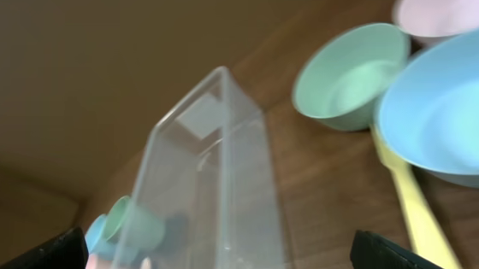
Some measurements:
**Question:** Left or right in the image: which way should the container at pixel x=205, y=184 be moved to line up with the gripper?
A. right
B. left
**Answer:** A

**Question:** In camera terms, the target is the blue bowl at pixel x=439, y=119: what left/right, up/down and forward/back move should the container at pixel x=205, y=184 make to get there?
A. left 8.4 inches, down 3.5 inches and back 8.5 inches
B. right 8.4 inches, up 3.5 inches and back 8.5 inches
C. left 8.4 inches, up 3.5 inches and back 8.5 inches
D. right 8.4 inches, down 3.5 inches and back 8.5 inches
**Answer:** B

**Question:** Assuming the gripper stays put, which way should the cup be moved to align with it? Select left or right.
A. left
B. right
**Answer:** B

